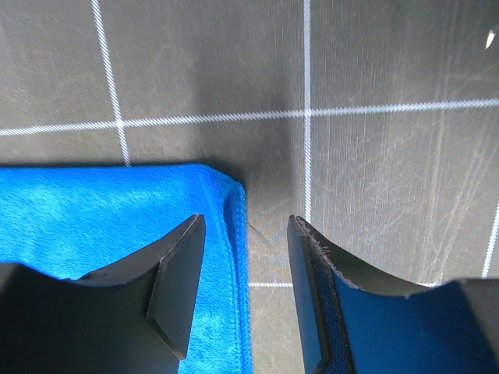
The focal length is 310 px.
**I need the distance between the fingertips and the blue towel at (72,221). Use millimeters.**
115 millimetres.

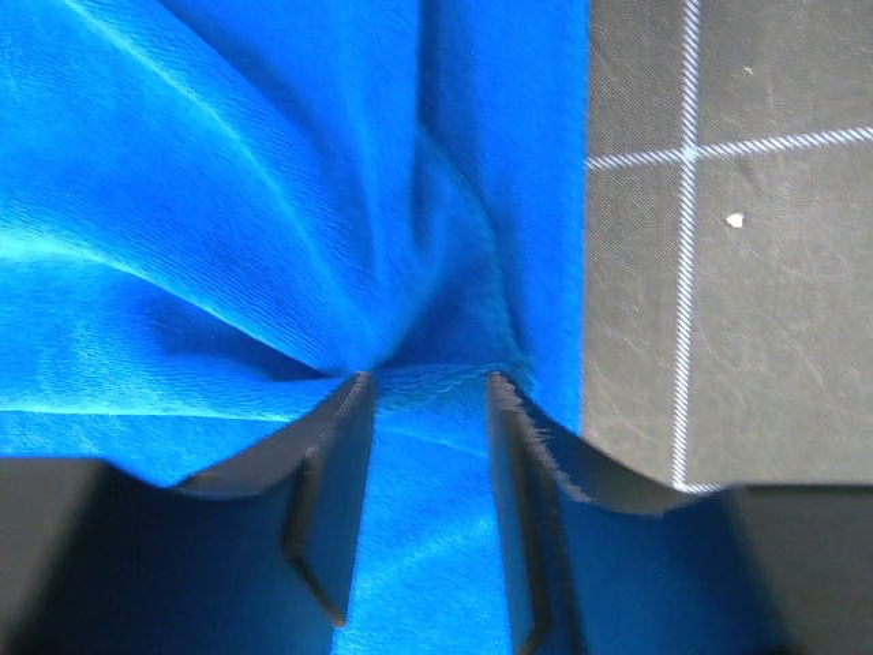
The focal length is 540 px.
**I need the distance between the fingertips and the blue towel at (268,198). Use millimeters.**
72 millimetres.

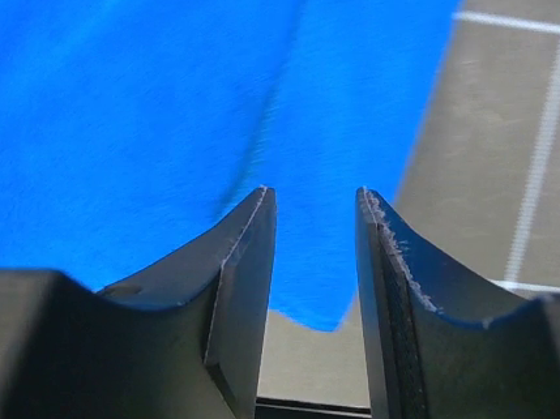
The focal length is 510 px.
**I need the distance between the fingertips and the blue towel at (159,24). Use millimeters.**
99 millimetres.

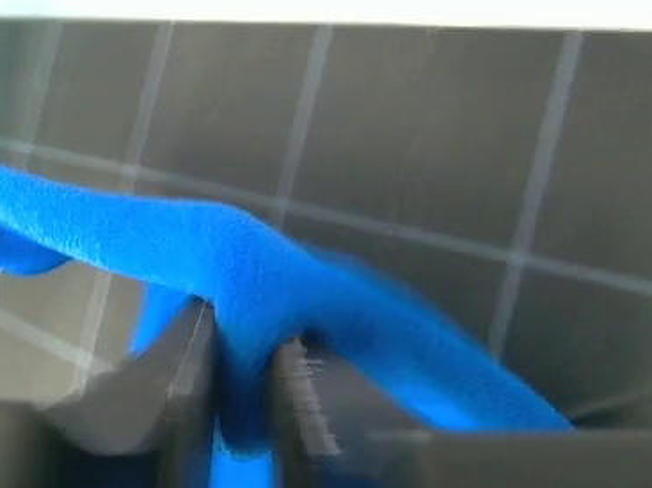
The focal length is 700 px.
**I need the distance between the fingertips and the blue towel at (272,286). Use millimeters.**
30 millimetres.

